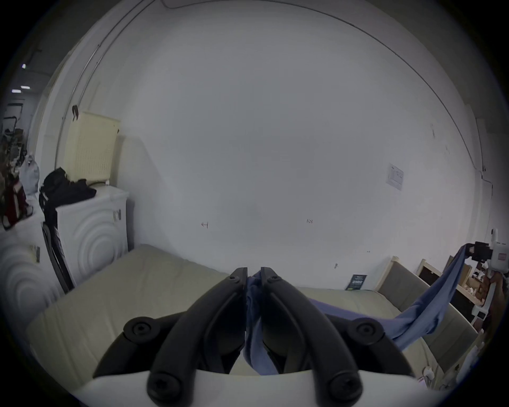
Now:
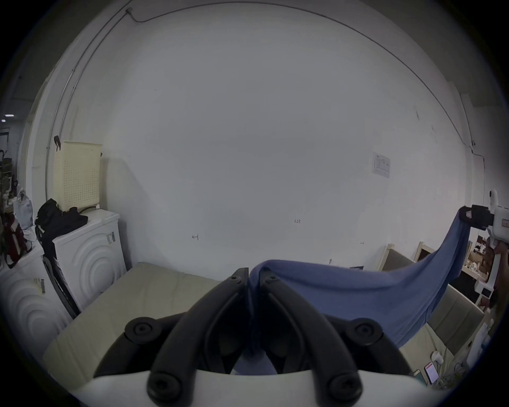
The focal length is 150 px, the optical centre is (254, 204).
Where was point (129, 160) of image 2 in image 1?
[146, 140]
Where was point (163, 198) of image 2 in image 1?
[176, 181]
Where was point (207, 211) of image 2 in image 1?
[220, 199]
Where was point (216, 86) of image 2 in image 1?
[244, 78]
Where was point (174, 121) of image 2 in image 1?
[198, 107]
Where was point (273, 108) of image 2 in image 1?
[298, 107]
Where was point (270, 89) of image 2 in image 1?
[297, 88]
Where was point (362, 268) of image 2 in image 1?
[365, 277]
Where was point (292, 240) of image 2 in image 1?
[301, 240]
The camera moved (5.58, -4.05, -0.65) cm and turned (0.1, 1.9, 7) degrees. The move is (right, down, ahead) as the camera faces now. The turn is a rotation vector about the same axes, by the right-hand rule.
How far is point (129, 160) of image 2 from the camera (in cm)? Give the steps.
Same point in image 1: (146, 140)
Lens distortion: too large to triangulate
Estimated depth: about 83.6 cm
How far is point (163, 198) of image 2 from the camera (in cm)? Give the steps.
Same point in image 1: (176, 181)
Lens distortion: too large to triangulate
Estimated depth: about 88.9 cm
